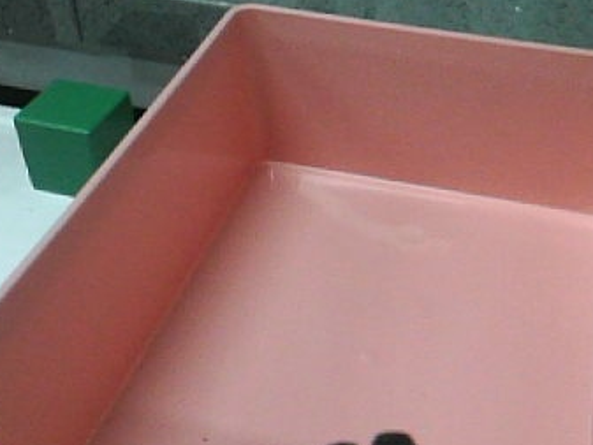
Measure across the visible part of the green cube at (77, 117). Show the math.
Real span ≈ 6.9 cm
Edges: (29, 174), (104, 86)
Apparent span = √((104 - 29)² + (174 - 86)²) = 116 px
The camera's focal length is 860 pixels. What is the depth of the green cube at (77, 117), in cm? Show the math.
Depth = focal length × real span / apparent span = 860 × 6.9 / 116 = 51.2 cm
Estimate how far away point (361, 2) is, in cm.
51.7
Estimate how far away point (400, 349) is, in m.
0.434
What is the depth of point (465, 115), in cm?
49.9
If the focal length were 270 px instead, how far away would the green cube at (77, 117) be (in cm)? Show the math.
Depth = focal length × real span / apparent span = 270 × 6.9 / 116 = 16.1 cm
